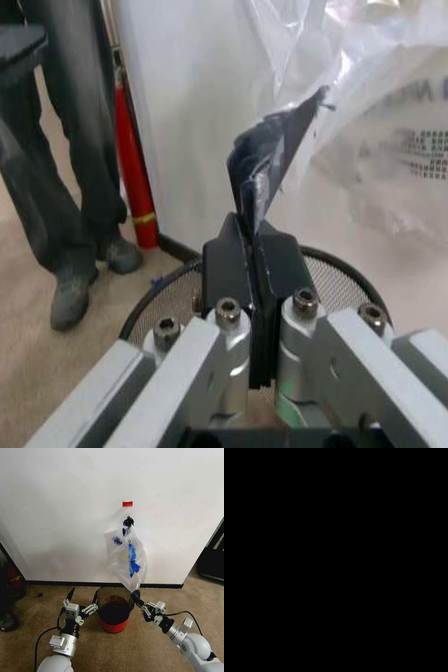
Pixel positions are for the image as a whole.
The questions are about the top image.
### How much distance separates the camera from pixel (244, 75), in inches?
22.0 inches.

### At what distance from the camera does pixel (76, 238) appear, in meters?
0.872 meters.

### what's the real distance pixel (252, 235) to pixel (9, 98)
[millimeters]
837 millimeters.

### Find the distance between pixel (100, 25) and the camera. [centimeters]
76.8 centimeters.

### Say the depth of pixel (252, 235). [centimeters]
11.9 centimeters.

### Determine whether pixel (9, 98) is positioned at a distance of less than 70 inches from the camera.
Yes.

